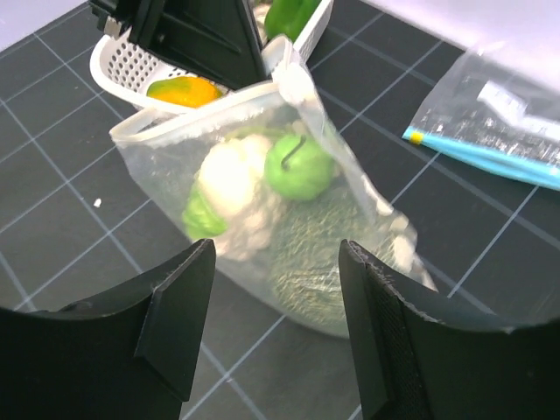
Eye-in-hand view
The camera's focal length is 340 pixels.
Forward gap along the gripper's pointing direction between gripper tips and the green pepper at (289,17) (cm)? Just the number.
38.1
Is the gripper's aim off the green pepper at (289,17) by no more than 2 cm? True or false?
False.
